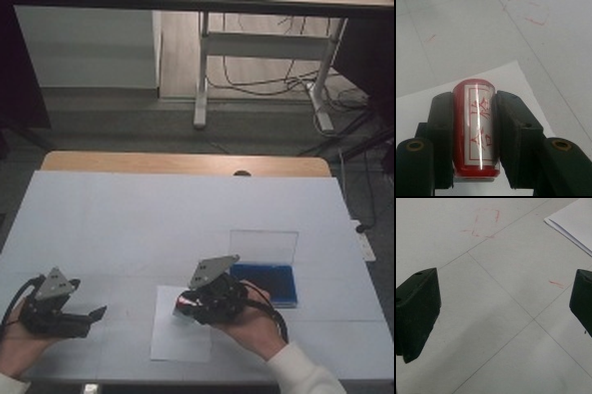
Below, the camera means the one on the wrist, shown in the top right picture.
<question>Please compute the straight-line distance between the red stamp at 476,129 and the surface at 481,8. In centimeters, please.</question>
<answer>Looks like 16.9 cm.</answer>
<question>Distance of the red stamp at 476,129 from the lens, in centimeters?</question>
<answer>9.0 cm.</answer>
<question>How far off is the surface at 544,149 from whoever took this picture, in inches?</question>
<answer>About 2.9 in from the camera.</answer>
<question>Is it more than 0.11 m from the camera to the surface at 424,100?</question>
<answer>yes</answer>
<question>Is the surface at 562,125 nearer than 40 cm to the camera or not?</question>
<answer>yes</answer>
